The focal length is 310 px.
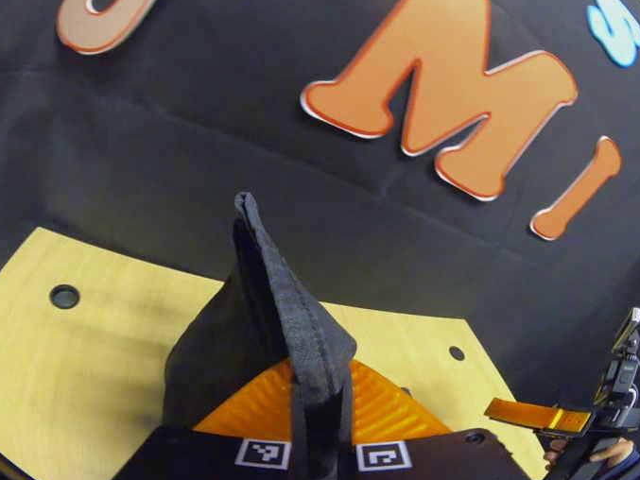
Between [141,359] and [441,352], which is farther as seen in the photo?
[441,352]

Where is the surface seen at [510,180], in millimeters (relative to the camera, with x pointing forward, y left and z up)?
(466, -350, 120)

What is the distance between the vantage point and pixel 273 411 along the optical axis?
93 millimetres

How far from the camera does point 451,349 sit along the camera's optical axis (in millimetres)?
736

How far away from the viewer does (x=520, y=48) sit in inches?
11.32

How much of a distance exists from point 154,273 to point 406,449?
0.62 metres

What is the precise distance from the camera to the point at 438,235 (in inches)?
21.56

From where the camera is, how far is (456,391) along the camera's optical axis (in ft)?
1.96

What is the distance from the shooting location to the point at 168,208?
43.7 cm

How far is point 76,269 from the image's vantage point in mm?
462

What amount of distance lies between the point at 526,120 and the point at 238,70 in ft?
1.46

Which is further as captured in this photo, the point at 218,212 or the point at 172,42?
the point at 218,212

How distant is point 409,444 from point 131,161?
460 mm

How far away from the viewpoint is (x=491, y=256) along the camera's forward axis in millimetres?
623

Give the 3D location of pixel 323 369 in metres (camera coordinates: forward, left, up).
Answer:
(0.120, -0.001, -0.064)

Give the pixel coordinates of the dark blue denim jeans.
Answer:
(273, 329)

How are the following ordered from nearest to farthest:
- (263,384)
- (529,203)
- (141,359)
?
(263,384)
(141,359)
(529,203)

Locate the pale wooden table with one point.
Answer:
(32, 376)

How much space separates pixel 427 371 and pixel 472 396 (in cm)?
15.5
